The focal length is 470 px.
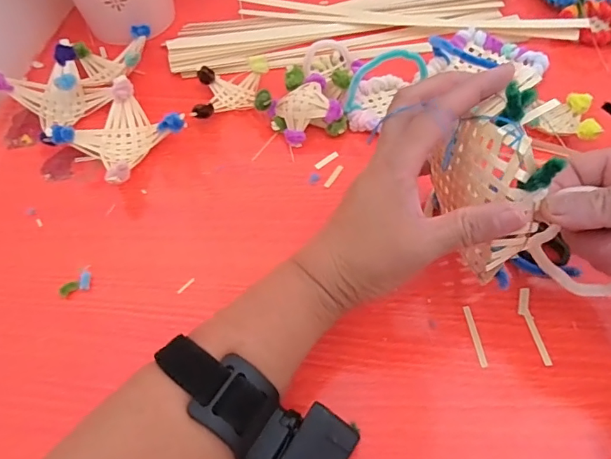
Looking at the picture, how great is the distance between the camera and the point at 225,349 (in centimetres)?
24.1

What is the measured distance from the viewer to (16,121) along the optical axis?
450 mm

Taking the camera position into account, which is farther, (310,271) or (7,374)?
(7,374)

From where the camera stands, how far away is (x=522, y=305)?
12.37 inches

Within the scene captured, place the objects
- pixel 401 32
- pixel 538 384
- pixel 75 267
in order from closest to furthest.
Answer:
pixel 538 384, pixel 75 267, pixel 401 32

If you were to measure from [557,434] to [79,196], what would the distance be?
0.383m

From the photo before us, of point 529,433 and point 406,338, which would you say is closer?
point 529,433

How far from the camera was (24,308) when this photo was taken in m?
0.340

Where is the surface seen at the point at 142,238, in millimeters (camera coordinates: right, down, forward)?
(-127, 7, 369)

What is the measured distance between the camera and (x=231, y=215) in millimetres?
372

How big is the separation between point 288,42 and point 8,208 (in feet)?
0.988

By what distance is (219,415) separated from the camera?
22.3cm

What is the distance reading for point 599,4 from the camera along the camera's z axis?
47.9 cm

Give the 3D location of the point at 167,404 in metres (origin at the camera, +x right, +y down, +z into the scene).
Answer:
(-0.065, 0.082, 0.224)

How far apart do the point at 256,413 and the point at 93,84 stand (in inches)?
14.91

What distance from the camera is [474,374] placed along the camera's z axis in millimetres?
292

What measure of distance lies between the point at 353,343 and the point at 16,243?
27.3cm

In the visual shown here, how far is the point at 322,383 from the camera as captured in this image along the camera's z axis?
0.290 m

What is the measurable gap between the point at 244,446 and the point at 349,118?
11.05 inches

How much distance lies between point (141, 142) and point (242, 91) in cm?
10.5

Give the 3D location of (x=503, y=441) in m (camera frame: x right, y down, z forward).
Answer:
(0.112, 0.120, 0.269)

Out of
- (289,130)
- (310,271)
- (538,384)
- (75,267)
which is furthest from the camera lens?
(289,130)
